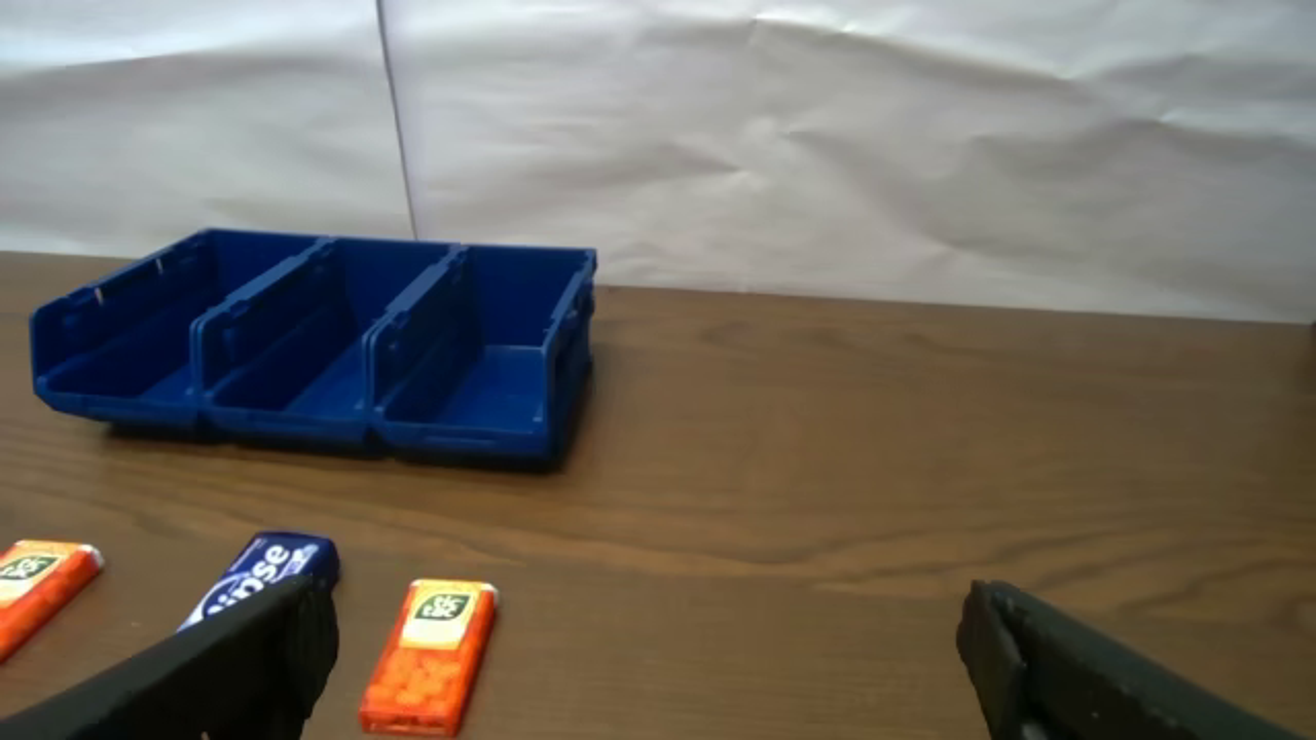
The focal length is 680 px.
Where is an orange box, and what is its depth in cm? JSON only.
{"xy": [414, 706], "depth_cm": 24.6}
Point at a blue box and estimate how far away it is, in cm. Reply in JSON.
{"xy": [295, 338], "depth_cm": 43.4}
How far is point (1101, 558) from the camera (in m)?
0.344
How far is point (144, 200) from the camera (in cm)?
60.7
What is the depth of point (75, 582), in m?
0.295
